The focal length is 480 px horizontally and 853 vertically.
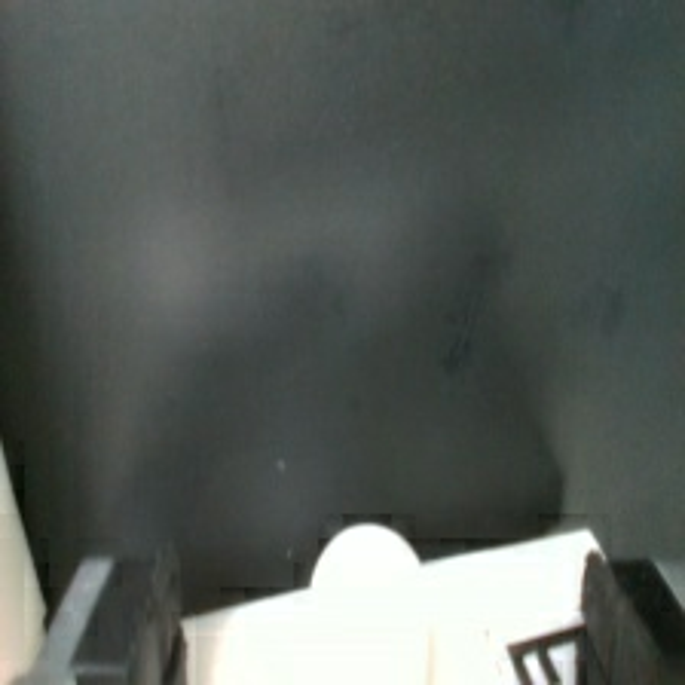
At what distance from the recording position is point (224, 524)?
0.102 meters

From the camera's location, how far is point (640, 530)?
120mm

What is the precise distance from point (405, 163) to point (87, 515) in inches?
2.93

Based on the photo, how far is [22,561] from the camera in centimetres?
9.4

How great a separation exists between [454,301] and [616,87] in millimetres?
40

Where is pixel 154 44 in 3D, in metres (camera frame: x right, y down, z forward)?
(-0.033, -0.028, 0.083)

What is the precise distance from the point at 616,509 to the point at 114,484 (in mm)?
114

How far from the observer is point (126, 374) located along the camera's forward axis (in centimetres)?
9.3

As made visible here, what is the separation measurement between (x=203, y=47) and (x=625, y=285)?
0.092 metres

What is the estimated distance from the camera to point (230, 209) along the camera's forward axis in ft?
0.295

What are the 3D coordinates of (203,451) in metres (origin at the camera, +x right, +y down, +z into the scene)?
(-0.029, 0.013, 0.098)

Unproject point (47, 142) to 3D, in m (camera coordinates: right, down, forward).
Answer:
(-0.051, -0.019, 0.083)

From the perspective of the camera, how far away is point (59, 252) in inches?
3.42

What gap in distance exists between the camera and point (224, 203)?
0.294ft

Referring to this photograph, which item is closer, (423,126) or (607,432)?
(423,126)

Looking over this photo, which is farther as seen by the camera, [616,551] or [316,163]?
[616,551]

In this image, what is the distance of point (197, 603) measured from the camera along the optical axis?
0.105 metres

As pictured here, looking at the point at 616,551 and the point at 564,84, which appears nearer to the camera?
the point at 564,84

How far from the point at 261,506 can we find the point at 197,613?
0.065ft

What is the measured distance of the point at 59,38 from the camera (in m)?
0.080
